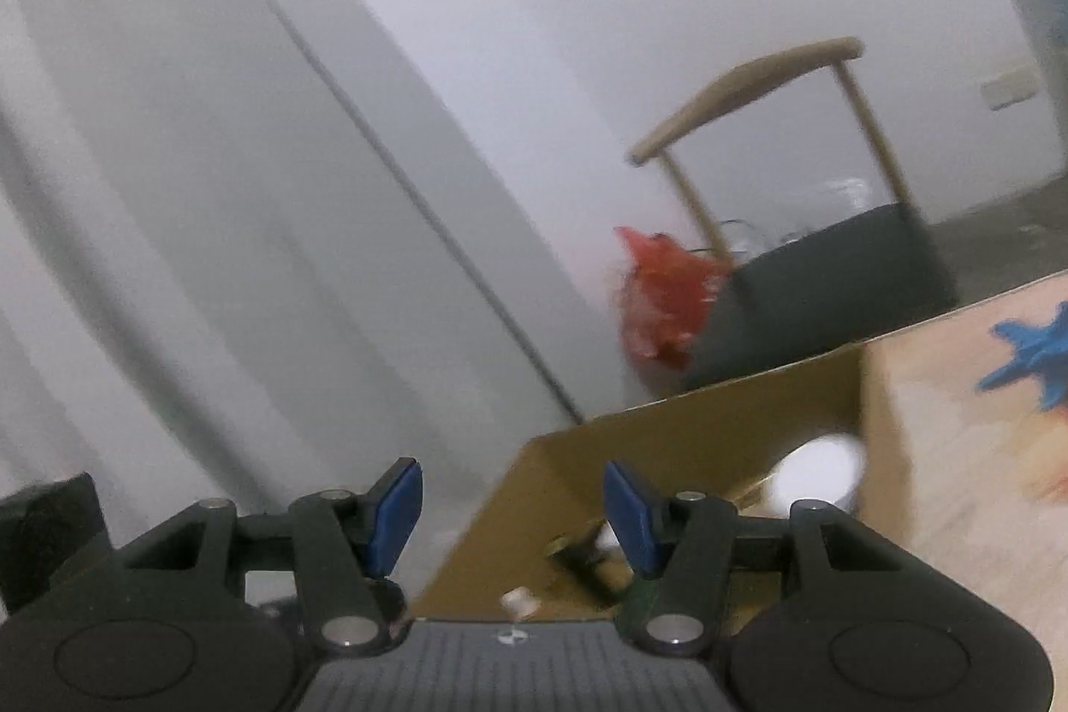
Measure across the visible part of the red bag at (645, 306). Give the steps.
Real span ≈ 28.3 cm
Edges: (625, 349), (677, 242)
Span in the image = √((677 − 625)² + (349 − 242)²) = 119 px
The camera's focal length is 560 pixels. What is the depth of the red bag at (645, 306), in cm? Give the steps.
Depth = focal length × real span ÷ span in the image = 560 × 28.3 ÷ 119 = 133.2 cm
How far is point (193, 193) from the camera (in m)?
1.100
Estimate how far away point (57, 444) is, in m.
0.780
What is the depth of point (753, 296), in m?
0.775
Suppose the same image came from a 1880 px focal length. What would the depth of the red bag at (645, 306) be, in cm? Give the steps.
Depth = focal length × real span ÷ span in the image = 1880 × 28.3 ÷ 119 = 447.1 cm
